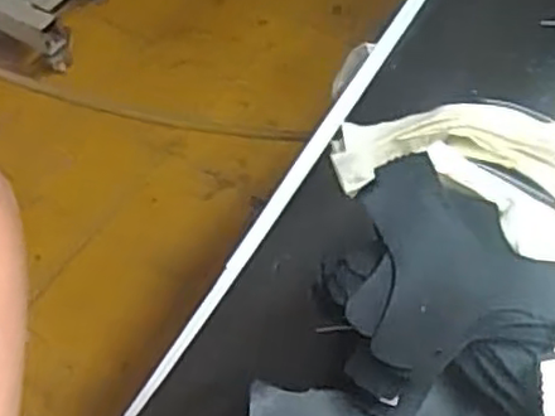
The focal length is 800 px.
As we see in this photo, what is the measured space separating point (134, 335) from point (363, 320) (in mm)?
885

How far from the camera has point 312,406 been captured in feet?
1.213

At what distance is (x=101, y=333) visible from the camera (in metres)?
1.199

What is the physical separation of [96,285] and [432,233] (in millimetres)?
939

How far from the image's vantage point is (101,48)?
5.113 ft

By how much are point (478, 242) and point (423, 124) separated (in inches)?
4.10

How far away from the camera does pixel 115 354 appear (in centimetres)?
117.5

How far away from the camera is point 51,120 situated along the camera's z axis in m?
1.307

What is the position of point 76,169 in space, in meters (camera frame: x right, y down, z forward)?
(-0.333, -0.064, 1.302)

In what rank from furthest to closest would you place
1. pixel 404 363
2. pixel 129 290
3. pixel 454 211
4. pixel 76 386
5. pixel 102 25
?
1. pixel 102 25
2. pixel 129 290
3. pixel 76 386
4. pixel 454 211
5. pixel 404 363

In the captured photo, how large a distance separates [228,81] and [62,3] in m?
0.347

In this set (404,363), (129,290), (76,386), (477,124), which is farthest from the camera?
(129,290)

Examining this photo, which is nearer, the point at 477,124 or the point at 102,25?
the point at 477,124

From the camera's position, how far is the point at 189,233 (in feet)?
4.241

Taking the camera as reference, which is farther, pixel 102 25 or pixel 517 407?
pixel 102 25

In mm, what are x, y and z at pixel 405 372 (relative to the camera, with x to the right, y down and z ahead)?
(54, 69, 343)

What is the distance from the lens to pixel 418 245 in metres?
0.380

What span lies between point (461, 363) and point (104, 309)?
0.931m

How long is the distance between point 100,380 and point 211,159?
0.400 meters

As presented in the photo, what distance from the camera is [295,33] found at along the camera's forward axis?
61.21 inches

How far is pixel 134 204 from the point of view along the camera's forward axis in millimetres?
1302

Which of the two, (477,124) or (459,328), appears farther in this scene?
(477,124)

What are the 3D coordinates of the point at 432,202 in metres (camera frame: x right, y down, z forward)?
(0.074, -0.003, 0.391)
